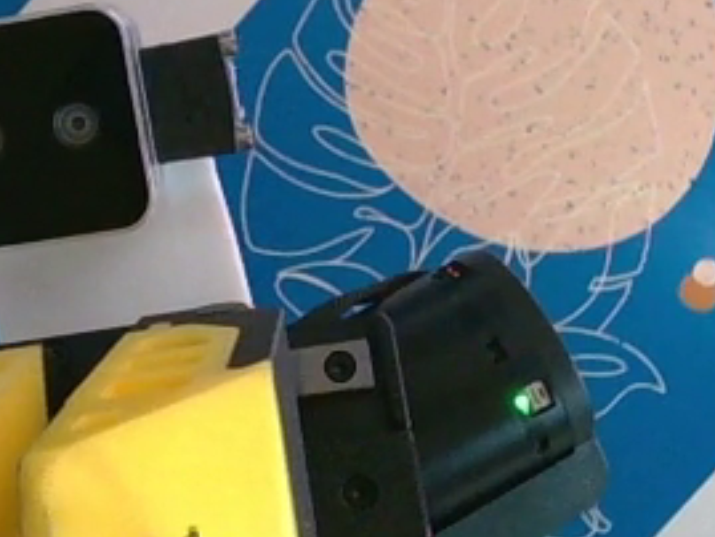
The camera is separated from the spot at x=511, y=25 by 68.3 cm.
The estimated distance from the spot at x=644, y=59 to the spot at x=511, y=25 is 8.7 cm.
The photo places the spot at x=434, y=62 at a depth of 67.9 cm.
Going straight from the spot at x=434, y=62 to the spot at x=306, y=35 covers 8.3 cm.
The spot at x=644, y=59 lies at roughly 69.5 cm from the camera.
